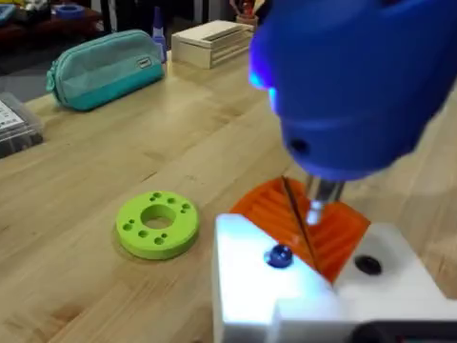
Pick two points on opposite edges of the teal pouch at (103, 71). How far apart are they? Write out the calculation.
True size ≈ 10.3 cm
Edge pixels: (91, 41), (114, 98)
Size in pixels = √((114 - 91)² + (98 - 41)²) = 61 px
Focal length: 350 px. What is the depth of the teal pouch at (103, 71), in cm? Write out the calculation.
Depth = focal length · true size / size in pixels = 350 · 10.3 / 61 = 59.1 cm
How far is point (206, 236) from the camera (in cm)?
38.4
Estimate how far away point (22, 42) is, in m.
1.42
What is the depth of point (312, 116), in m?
0.10
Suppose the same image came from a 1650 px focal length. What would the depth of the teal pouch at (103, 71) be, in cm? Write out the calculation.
Depth = focal length · true size / size in pixels = 1650 · 10.3 / 61 = 278.6 cm
